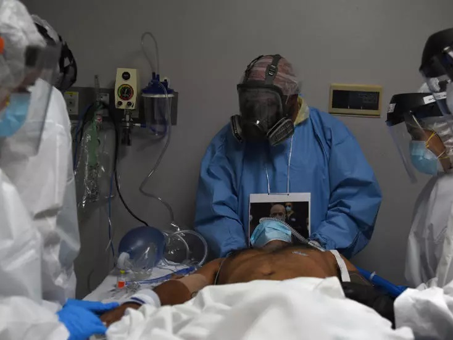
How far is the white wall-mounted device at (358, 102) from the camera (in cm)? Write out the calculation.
Opposite edges: (328, 98), (381, 101)
Actual size ≈ 28.4 cm
Apparent size = sqrt((381 - 328)^2 + (101 - 98)^2) = 53 px
Focal length ≈ 450 px
Distance = focal length * actual size / apparent size = 450 * 28.4 / 53 = 241.1 cm
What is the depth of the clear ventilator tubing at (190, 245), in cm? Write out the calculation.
Opposite edges: (167, 248), (208, 248)
Actual size ≈ 20.4 cm
Apparent size = 208 - 167 = 41 px
Distance = focal length * actual size / apparent size = 450 * 20.4 / 41 = 223.9 cm
